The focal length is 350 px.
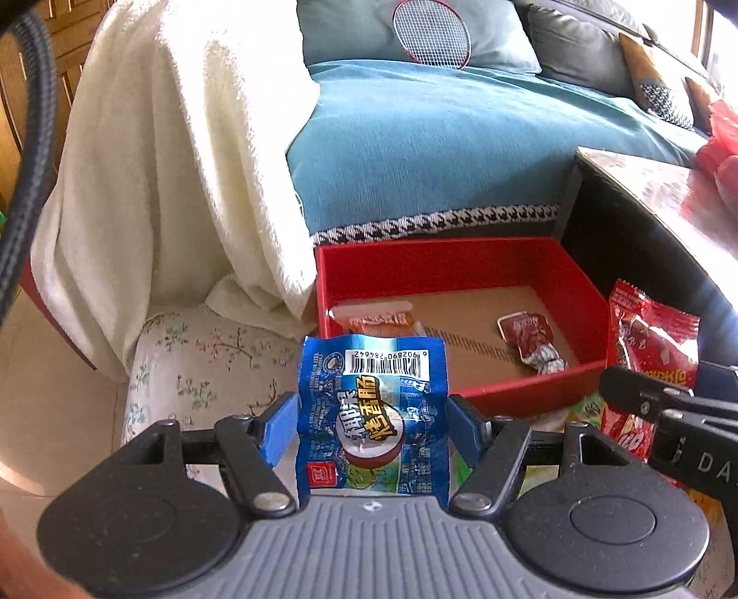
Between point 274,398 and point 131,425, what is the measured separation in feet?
0.494

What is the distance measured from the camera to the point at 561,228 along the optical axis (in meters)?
0.418

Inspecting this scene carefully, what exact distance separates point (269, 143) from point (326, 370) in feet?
0.630

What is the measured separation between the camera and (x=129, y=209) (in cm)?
25.9

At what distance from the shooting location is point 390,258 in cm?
34.9

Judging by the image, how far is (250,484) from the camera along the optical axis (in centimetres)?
6.5

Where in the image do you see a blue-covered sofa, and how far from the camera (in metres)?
(438, 138), 0.313 metres

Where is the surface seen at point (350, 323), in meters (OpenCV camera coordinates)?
(-0.020, 0.003, 0.321)

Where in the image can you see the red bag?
(645, 350)

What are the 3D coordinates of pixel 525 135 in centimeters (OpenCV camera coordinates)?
(18.1, -21.7, 33.3)

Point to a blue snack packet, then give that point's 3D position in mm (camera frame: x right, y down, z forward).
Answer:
(373,405), at (1, 34, 135)

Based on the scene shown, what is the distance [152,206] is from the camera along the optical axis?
26.5 centimetres

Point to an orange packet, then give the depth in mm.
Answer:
[383, 320], 326 mm

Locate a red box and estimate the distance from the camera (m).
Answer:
(461, 272), 0.374 m

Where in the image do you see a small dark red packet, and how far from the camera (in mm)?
(530, 338), 322 mm

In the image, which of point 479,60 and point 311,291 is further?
point 479,60

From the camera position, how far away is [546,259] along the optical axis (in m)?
0.374

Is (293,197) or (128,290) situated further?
(128,290)

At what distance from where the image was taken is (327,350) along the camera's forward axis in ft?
0.505

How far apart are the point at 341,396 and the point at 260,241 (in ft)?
0.595

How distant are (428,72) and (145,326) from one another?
0.684 meters

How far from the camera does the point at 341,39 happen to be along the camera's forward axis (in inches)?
22.37
